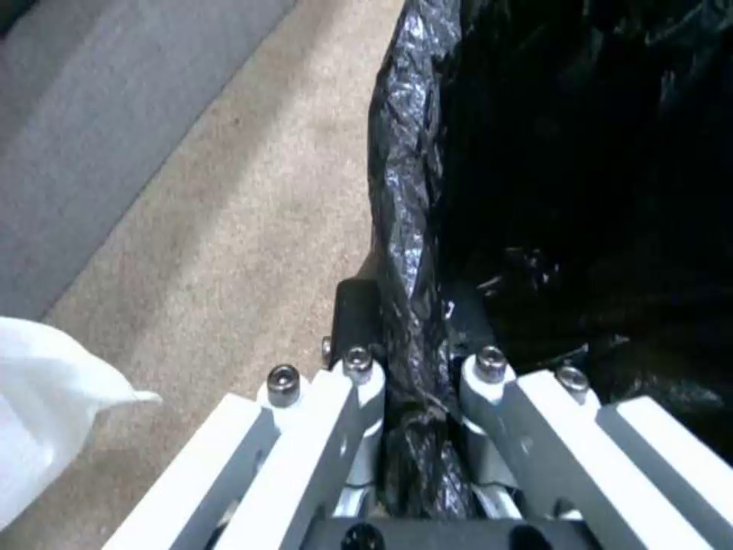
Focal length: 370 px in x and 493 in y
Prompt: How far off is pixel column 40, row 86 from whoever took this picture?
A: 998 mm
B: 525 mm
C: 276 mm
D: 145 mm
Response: C: 276 mm

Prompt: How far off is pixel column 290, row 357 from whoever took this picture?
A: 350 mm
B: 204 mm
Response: A: 350 mm

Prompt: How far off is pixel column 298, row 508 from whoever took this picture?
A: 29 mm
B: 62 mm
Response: B: 62 mm

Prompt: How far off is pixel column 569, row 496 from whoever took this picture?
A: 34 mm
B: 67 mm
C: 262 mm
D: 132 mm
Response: B: 67 mm

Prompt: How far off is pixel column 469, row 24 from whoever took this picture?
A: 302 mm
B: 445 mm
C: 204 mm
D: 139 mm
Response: D: 139 mm

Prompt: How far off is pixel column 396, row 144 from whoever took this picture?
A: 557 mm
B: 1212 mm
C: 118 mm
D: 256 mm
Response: C: 118 mm

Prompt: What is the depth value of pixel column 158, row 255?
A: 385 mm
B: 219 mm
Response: A: 385 mm

